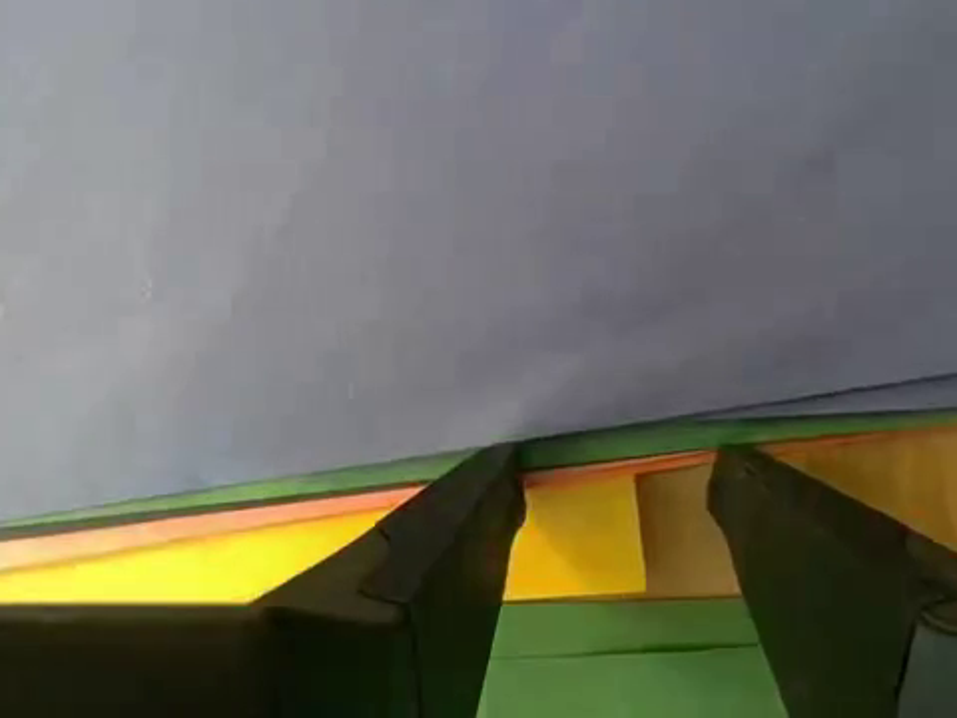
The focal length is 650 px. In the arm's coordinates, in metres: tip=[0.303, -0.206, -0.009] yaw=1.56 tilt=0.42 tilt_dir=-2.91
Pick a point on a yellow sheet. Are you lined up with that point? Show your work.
Yellow sheet: pixel (579, 545)
Where the gripper would land: (615, 476)
Offset right in the picture ≈ -0.007 m
Offset up in the picture ≈ -0.011 m
Picture right, in the arm's axes = (cos(yaw), sin(yaw)) = (cos(1.56), sin(1.56)) = (0.011, 1.000)
Picture up, in the arm's axes = (-sin(yaw), cos(yaw)) = (-1.000, 0.011)
Move = offset right * picture right + offset up * picture up = -0.007 * (0.011, 1.000) + (-0.011) * (-1.000, 0.011) = (0.011, -0.007) m
Target = tip + move = (0.303, -0.206) + (0.011, -0.007) = (0.314, -0.213) m
Length of the move = sqrt(0.011^2 + (-0.007)^2) = 0.013 m
Lined up (within 0.02 m)? 0.013 < 0.02, so yes
